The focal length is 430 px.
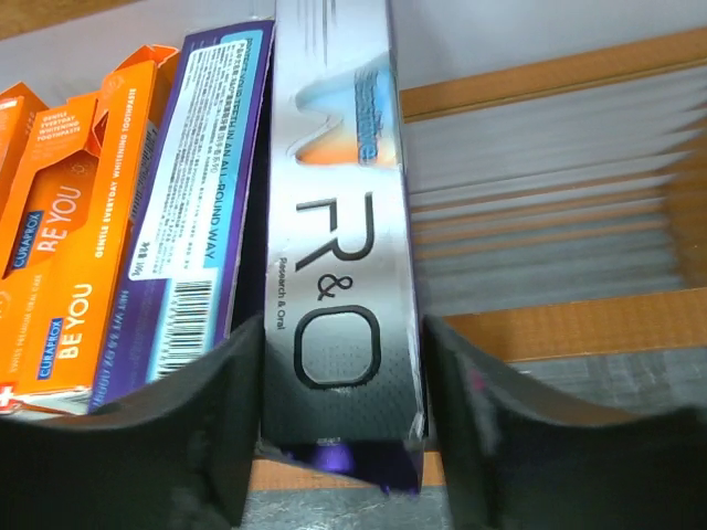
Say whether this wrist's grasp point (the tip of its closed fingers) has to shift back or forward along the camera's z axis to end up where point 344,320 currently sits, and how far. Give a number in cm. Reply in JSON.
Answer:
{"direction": "back", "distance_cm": 2.5}

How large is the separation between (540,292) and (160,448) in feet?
0.995

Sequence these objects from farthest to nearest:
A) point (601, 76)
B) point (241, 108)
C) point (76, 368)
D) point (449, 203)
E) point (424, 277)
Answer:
point (424, 277)
point (449, 203)
point (601, 76)
point (241, 108)
point (76, 368)

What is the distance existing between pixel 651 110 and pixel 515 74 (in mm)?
95

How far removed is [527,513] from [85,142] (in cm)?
23.5

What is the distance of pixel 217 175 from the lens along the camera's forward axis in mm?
166

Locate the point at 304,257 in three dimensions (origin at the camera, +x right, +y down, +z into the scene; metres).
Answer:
(-0.015, -0.003, 0.134)

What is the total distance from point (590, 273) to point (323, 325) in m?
0.262

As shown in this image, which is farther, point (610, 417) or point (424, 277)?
point (424, 277)

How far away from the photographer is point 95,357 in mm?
148

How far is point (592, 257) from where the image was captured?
0.316m

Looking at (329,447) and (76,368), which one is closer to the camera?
(329,447)

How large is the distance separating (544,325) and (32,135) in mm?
259

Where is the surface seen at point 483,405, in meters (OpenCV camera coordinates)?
(0.025, 0.027, 0.082)

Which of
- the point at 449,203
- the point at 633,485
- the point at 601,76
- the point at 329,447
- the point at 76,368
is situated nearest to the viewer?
the point at 633,485

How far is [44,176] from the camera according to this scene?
0.209 meters

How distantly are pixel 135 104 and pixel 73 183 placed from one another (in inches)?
1.98

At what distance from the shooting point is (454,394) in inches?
4.11

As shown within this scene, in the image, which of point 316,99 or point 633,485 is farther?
point 316,99

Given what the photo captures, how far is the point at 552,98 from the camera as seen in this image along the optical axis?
0.752ft

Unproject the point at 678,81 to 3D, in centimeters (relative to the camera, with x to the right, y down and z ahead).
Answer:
(17.6, -10.0, 23.0)

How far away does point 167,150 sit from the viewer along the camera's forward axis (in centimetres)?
17.9

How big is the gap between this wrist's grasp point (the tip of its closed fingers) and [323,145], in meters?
0.063

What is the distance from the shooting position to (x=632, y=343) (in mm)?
149

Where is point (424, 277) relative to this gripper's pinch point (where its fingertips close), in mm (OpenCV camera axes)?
(60, -12, 192)

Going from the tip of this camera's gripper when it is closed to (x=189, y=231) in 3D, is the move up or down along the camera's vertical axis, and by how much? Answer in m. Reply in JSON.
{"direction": "up", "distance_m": 0.033}

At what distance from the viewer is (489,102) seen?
0.729 ft
